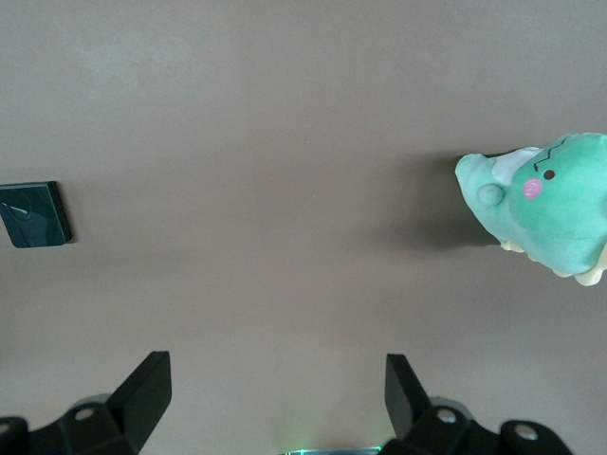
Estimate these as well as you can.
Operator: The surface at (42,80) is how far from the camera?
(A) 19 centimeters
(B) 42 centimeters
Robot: (B) 42 centimeters
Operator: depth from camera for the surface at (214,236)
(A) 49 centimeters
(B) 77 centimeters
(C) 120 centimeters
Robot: (A) 49 centimeters
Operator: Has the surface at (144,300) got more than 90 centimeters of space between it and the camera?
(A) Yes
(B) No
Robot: (B) No
